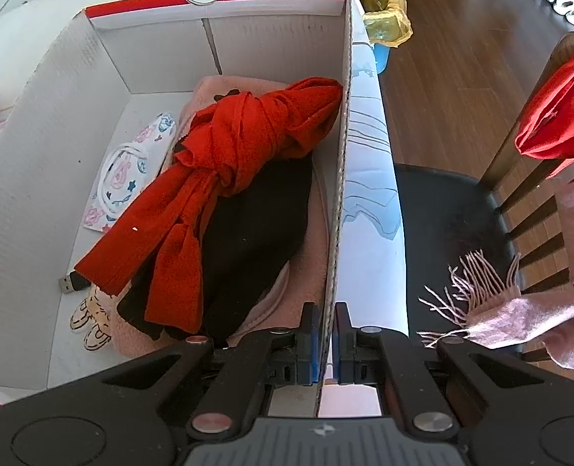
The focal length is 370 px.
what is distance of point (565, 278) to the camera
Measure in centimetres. Around 39.6 cm.
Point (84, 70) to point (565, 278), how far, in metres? ~0.581 m
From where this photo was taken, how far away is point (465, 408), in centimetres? About 6.4 cm from the camera.
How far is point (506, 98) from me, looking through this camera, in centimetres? I'd say 115.6 cm.
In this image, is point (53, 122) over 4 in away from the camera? Yes.
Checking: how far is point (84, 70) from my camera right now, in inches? Depth: 9.6 in.
